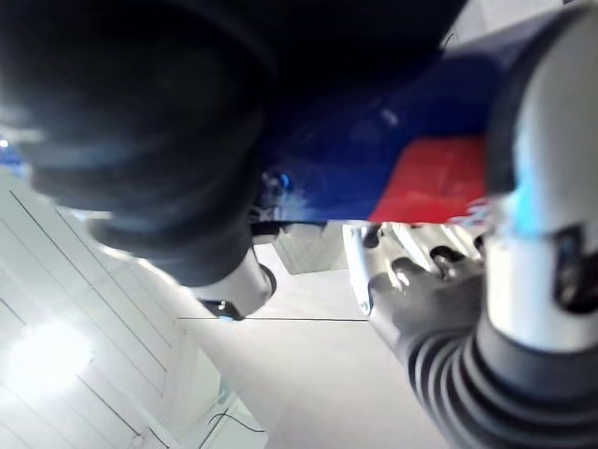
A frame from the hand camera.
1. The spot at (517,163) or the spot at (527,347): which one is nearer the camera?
spot at (517,163)
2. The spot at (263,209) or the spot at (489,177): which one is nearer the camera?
spot at (489,177)
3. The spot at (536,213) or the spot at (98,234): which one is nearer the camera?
spot at (98,234)
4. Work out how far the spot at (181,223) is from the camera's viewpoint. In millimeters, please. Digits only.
61
